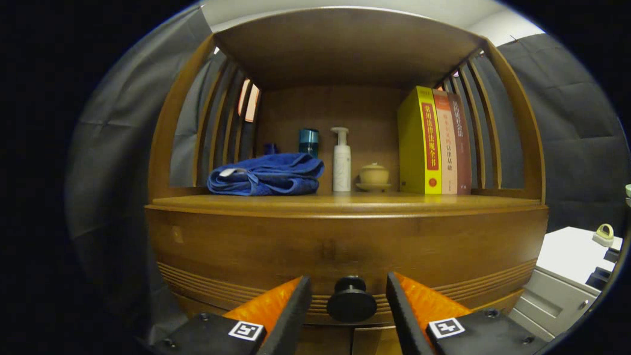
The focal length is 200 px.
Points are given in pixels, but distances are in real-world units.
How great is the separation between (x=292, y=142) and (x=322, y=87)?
25.1 centimetres

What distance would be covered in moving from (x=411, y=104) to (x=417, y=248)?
0.45 metres

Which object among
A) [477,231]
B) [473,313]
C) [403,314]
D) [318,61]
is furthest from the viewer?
[318,61]

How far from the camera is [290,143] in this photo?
2.053ft

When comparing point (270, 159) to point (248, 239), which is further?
point (270, 159)

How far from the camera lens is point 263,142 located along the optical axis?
0.64 meters

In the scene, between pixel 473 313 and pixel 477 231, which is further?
pixel 477 231

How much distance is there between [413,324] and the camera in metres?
0.06

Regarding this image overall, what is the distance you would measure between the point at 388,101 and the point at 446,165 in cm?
34.3

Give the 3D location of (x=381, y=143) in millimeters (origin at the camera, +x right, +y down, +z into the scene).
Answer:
(202, -127, 591)

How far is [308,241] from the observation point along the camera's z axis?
0.19 metres

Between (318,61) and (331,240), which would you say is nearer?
(331,240)

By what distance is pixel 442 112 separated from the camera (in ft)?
1.28

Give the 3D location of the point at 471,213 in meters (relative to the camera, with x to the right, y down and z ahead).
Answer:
(0.169, 0.040, 0.163)

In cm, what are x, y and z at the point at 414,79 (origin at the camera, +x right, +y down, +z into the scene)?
(29.7, -38.3, 51.1)

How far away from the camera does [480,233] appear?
159 millimetres

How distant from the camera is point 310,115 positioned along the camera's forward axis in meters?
0.62

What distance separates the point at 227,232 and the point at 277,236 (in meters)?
0.06

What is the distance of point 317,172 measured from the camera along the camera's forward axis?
393mm

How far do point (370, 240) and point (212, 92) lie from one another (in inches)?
19.13

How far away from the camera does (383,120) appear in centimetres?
59.4

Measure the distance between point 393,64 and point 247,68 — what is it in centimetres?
42.8

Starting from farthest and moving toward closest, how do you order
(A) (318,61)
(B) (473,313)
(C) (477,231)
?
(A) (318,61) → (C) (477,231) → (B) (473,313)
